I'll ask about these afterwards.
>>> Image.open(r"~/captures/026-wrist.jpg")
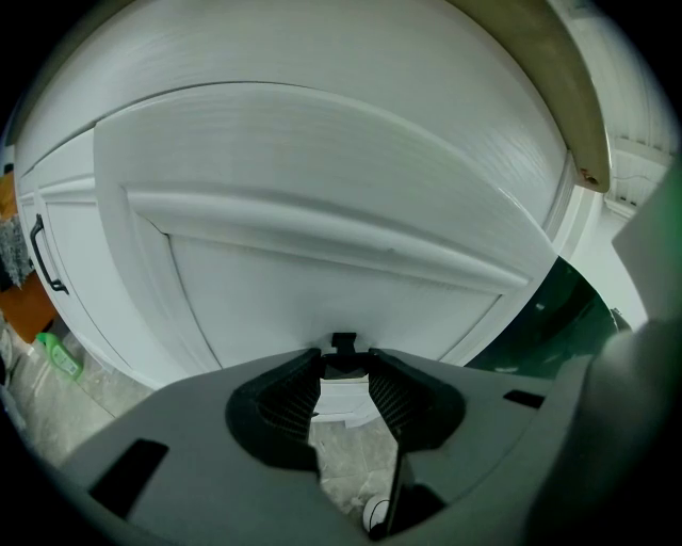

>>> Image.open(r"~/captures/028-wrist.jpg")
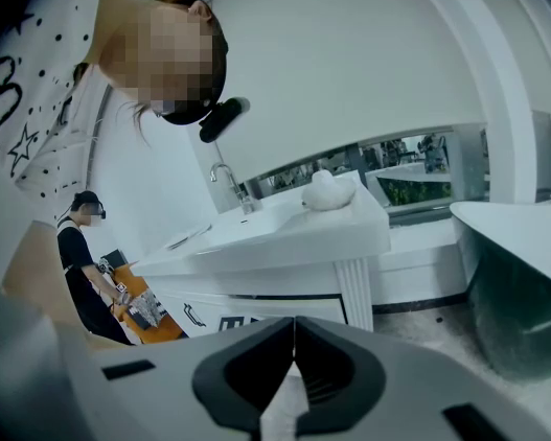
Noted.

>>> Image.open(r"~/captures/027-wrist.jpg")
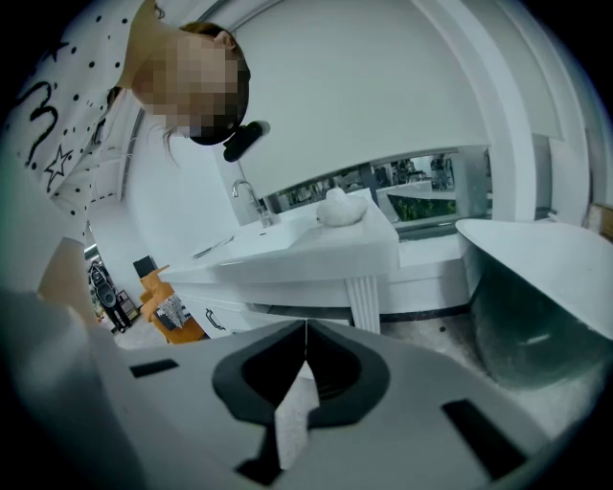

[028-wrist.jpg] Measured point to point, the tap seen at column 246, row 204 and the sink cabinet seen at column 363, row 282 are 620 mm apart.
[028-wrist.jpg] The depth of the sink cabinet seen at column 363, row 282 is 215 mm.
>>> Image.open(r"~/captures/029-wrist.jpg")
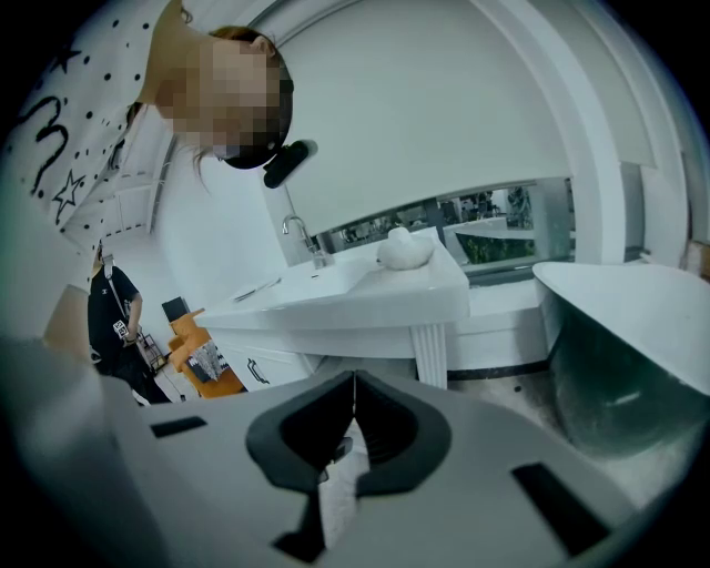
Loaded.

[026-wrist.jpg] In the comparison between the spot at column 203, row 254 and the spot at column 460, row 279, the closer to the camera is the spot at column 203, row 254.
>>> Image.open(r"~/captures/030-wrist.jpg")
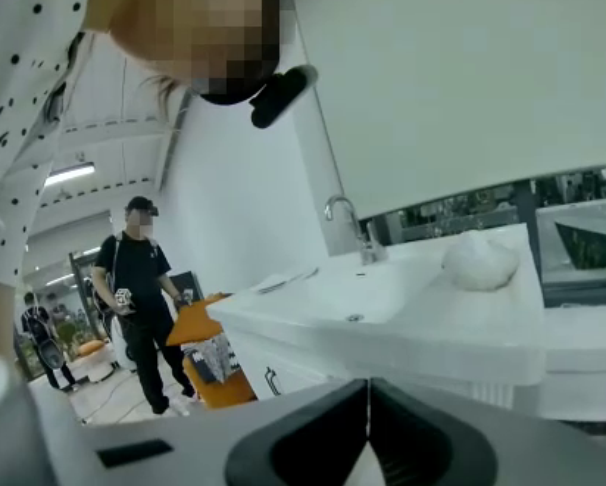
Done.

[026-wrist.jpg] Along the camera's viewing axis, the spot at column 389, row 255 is 70 mm out.
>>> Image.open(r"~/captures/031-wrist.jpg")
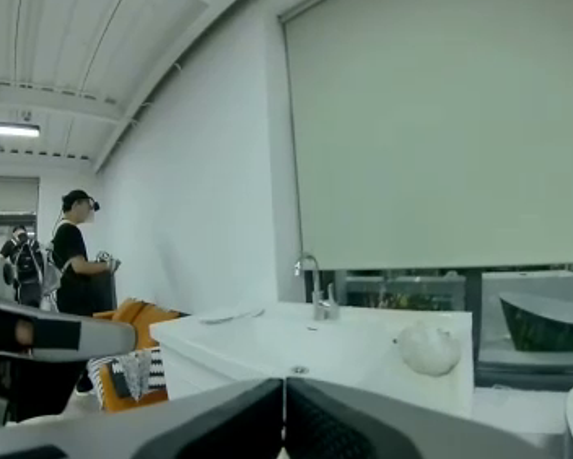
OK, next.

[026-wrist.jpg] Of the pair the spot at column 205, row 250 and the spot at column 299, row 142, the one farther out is the spot at column 205, row 250.
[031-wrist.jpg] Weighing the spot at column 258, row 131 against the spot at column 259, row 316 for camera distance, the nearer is the spot at column 259, row 316.
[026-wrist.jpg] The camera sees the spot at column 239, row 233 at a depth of 56 mm.
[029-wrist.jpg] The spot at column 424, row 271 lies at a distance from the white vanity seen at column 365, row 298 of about 165 mm.
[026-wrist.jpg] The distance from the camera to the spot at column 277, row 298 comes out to 83 mm.
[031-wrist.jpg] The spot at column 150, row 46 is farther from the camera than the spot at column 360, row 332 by 985 mm.
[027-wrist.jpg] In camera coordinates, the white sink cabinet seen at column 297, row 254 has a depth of 194 mm.
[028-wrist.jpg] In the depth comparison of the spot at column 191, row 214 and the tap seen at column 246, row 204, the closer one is the tap seen at column 246, row 204.
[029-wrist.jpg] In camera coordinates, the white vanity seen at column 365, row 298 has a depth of 210 mm.
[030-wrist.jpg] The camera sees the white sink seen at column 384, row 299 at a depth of 606 mm.
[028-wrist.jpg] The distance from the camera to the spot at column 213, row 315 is 473 mm.
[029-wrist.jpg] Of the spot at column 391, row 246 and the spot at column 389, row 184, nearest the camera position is the spot at column 391, row 246.
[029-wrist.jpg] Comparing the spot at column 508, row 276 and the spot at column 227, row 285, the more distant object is the spot at column 227, row 285.
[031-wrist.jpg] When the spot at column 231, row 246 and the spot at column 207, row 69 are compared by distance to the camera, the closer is the spot at column 231, row 246.
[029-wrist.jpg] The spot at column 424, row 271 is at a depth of 314 mm.
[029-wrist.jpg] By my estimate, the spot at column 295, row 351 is 384 mm from the camera.
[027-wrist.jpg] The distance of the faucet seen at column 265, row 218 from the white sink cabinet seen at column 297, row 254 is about 570 mm.
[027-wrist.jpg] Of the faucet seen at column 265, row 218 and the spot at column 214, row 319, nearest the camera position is the spot at column 214, row 319.
